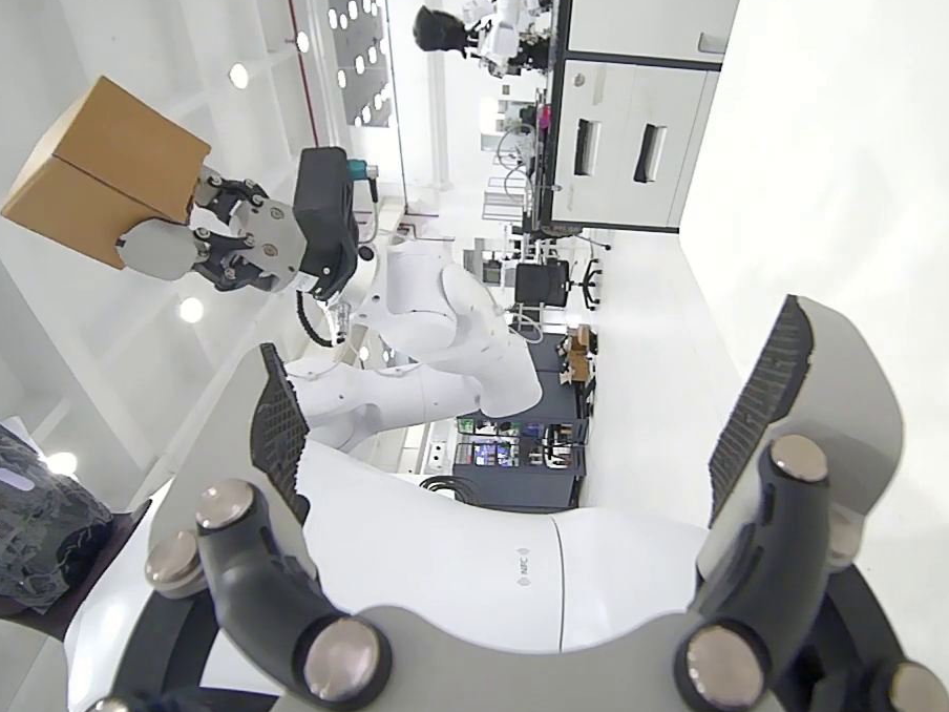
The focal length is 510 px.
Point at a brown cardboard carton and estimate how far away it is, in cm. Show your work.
Pixel: (109, 166)
Opposite edges: (69, 246), (156, 113)
Apparent size = √((156 − 69)² + (246 − 113)²) = 159 px
Real size ≈ 11.0 cm
Distance from the camera = focal length × real size ÷ apparent size = 510 × 11.0 ÷ 159 = 35.3 cm
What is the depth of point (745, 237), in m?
0.594
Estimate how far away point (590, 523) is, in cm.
54.8
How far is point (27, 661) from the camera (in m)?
3.313
